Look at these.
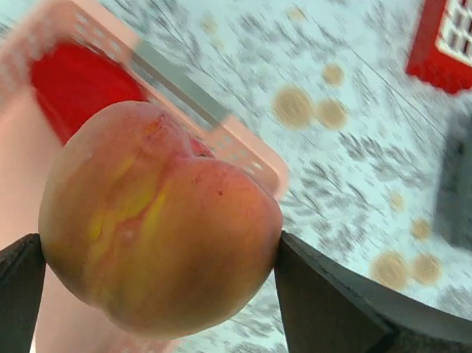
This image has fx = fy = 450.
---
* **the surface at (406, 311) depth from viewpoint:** 8.6 centimetres.
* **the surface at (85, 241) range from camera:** 11.9 centimetres.
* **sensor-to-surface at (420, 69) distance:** 46.6 centimetres.
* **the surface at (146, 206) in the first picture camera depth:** 11.9 centimetres.
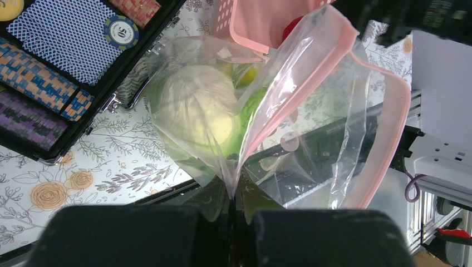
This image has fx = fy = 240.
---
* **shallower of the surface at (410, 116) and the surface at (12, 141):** The surface at (12, 141).
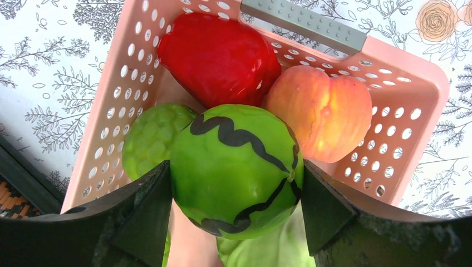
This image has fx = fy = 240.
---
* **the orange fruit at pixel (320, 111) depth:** 16.0 centimetres.
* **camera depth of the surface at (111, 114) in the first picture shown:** 13.1 centimetres.
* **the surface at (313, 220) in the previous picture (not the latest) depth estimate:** 3.3 centimetres.
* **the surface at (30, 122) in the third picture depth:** 23.0 centimetres.
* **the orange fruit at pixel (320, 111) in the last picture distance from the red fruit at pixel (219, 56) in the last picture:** 7.6 centimetres.
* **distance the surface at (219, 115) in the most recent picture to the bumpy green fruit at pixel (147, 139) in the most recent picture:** 6.9 centimetres.
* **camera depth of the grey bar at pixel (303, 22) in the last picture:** 14.5 centimetres.
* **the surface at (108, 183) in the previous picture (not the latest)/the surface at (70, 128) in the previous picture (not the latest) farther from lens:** The surface at (108, 183) in the previous picture (not the latest).
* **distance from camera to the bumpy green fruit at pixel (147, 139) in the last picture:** 16.2 centimetres.
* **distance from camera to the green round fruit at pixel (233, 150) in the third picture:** 10.5 centimetres.
